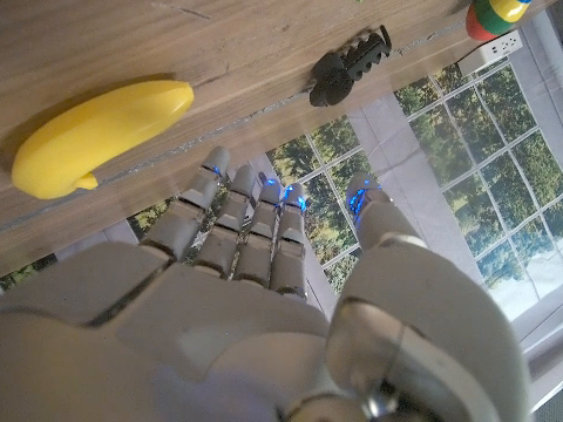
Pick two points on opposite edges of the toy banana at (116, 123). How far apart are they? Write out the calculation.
Physical span ~ 13.7 cm
Edges: (19, 189), (181, 81)
Span in pixels = sqrt((181 - 19)**2 + (189 - 81)**2) = 195 px
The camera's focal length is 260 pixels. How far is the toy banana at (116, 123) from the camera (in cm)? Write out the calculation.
Depth = focal length * physical span / span in pixels = 260 * 13.7 / 195 = 18.3 cm
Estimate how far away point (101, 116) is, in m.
0.165
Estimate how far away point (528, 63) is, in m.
0.739
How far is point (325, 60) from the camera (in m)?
0.286
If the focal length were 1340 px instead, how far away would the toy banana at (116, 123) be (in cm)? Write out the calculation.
Depth = focal length * physical span / span in pixels = 1340 * 13.7 / 195 = 94.1 cm
